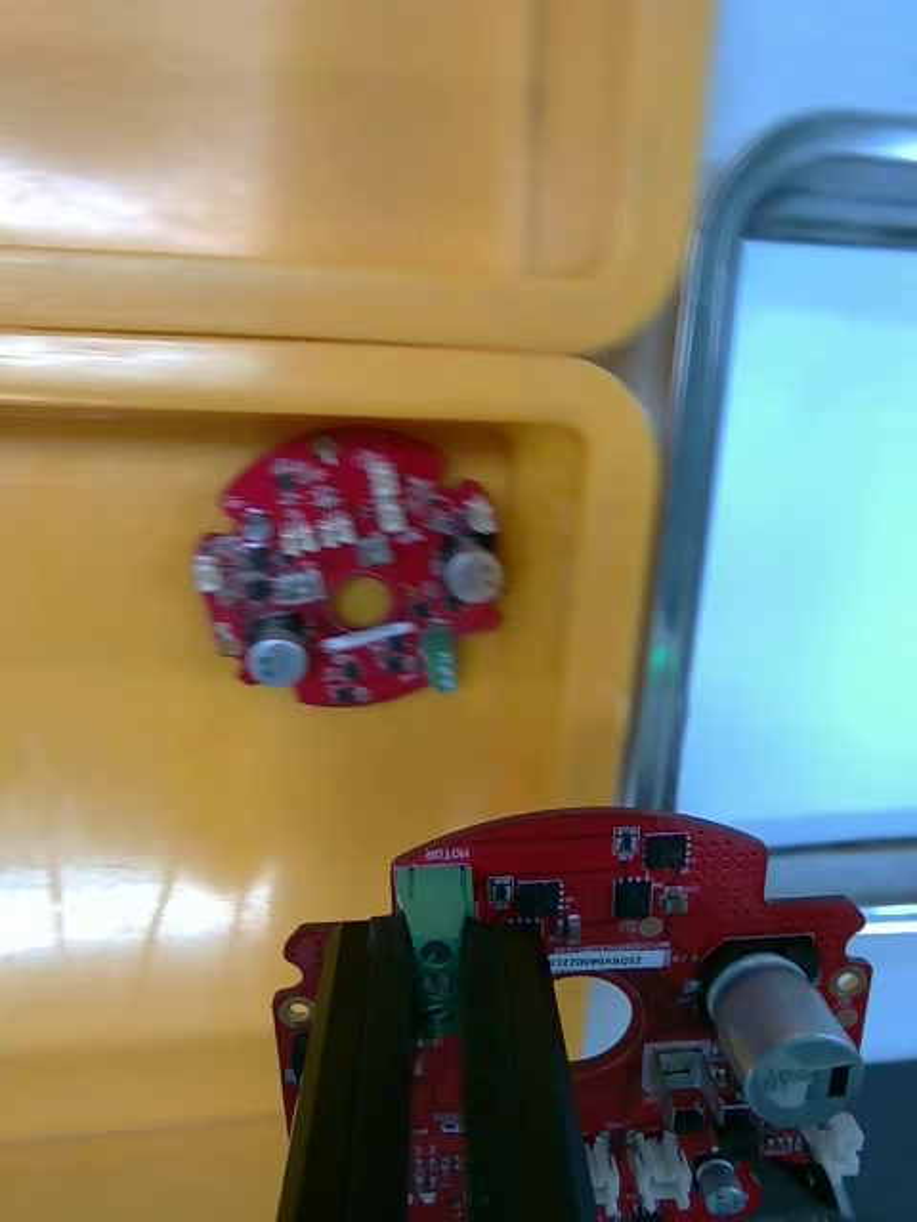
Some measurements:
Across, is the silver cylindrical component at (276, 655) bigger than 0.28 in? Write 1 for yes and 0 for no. 1
